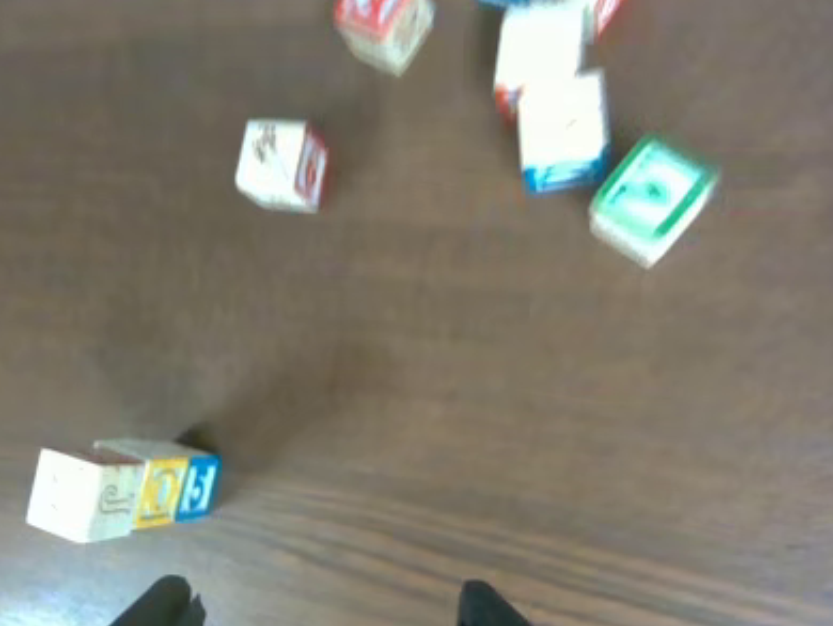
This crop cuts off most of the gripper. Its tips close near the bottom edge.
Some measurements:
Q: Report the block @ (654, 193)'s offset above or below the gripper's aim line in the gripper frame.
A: Move 2.1 cm up.
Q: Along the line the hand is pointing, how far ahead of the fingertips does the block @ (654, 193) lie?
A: Estimated 18.4 cm.
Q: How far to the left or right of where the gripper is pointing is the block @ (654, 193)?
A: Around 12.2 cm right.
